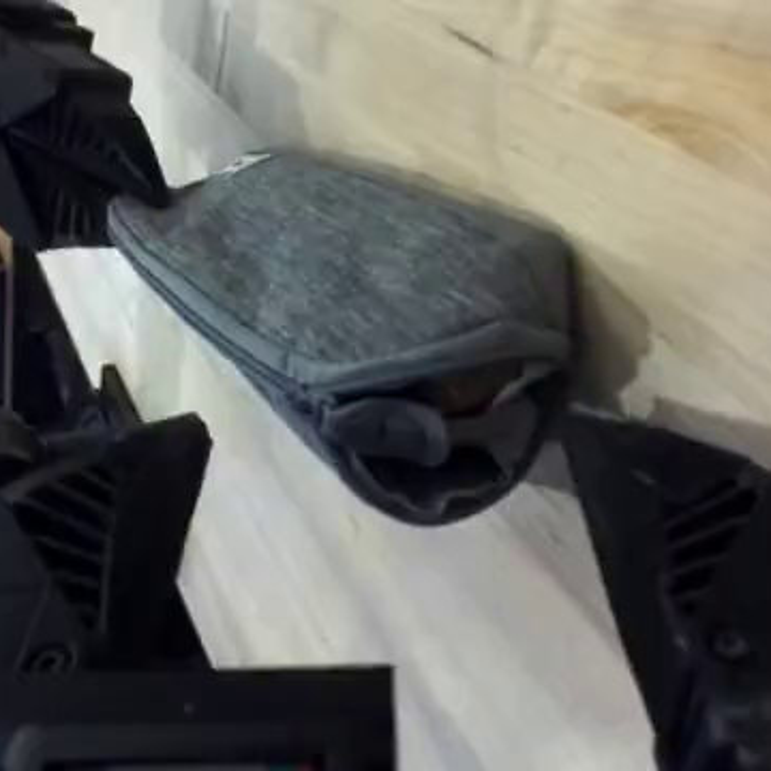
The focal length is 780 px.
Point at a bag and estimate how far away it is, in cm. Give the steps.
Pixel: (354, 281)
Edges: (264, 395), (461, 198)
Apparent size = √((461 - 264)² + (395 - 198)²) = 279 px
Real size ≈ 8.8 cm
Depth = focal length × real size / apparent size = 780 × 8.8 / 279 = 24.6 cm
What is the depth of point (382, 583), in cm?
34.8
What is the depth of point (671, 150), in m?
0.206
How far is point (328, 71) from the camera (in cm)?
34.7
